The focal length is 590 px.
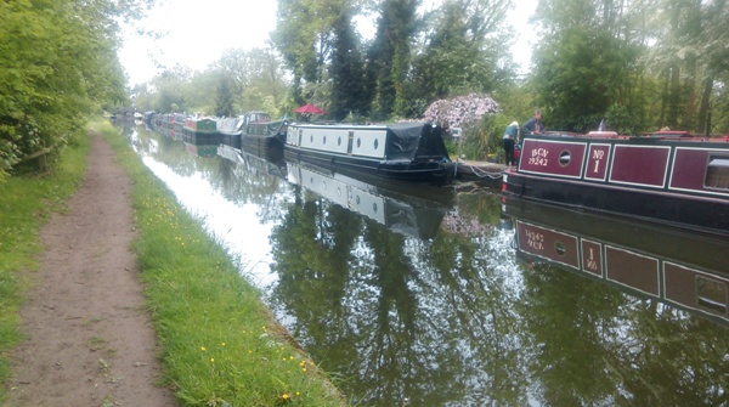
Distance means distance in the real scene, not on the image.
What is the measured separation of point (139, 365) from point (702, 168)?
325 inches

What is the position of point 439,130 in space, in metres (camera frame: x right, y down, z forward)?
(1.91, -1.86, 15.01)

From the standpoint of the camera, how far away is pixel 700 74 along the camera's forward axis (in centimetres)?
1092

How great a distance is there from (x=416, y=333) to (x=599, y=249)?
4089mm

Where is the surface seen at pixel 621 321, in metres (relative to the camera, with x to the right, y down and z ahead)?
(2.35, 1.08, 5.38)

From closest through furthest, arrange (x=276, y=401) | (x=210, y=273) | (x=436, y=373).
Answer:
(x=276, y=401) < (x=436, y=373) < (x=210, y=273)

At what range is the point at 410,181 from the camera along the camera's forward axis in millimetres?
14758

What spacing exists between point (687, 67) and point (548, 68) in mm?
3558

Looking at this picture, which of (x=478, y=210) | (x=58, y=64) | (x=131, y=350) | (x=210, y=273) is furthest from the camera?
(x=478, y=210)

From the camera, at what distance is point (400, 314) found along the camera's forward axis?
5.48 metres

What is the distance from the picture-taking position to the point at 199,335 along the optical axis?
142 inches

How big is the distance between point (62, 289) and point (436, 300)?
338 centimetres

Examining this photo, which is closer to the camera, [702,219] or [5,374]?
[5,374]

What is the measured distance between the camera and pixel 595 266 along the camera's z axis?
23.7 ft

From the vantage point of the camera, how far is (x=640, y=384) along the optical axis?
4152 mm

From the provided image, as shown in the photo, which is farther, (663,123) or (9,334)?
(663,123)

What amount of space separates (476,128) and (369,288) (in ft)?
35.7

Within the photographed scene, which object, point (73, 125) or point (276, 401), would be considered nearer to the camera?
point (276, 401)

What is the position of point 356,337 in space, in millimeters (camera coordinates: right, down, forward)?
(-66, 1111, 4875)

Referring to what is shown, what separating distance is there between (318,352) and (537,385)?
1.64 m

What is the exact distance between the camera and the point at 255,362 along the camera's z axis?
10.7 ft

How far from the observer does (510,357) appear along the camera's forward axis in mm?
4543

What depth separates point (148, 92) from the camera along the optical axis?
78.2 m
